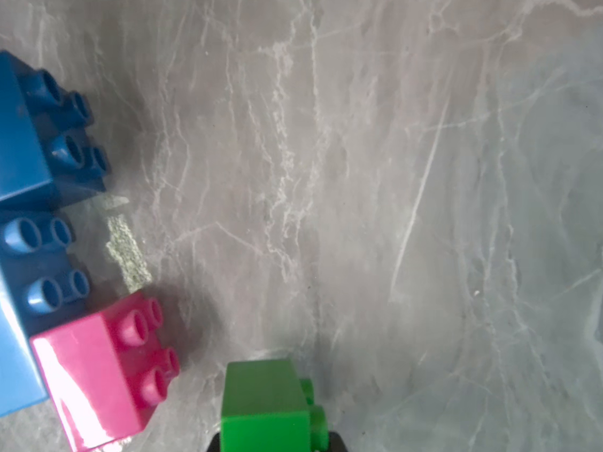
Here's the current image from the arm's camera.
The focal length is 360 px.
> Pick the farther one: the spot at (x=82, y=427) or the spot at (x=233, y=178).
[A] the spot at (x=82, y=427)
[B] the spot at (x=233, y=178)
B
> is the spot at (x=440, y=393) further away than 7 cm from cam
[A] No
[B] Yes
B
> Need depth of the spot at (x=127, y=58) from the camera.
[A] 11.8 cm
[B] 5.5 cm
A
> Distance between the spot at (x=440, y=393) and the spot at (x=141, y=177) please
[A] 12.8 cm
[B] 21.1 cm
[C] 4.7 cm
[D] 7.8 cm
A
> Compute the depth of the spot at (x=484, y=78) in camera coordinates.
[A] 7.7 cm
[B] 4.4 cm
[C] 13.3 cm
C
> How far apart are the spot at (x=307, y=18) and the spot at (x=233, y=178) in real space, point to point?
[A] 10.7 cm
[B] 5.6 cm
B
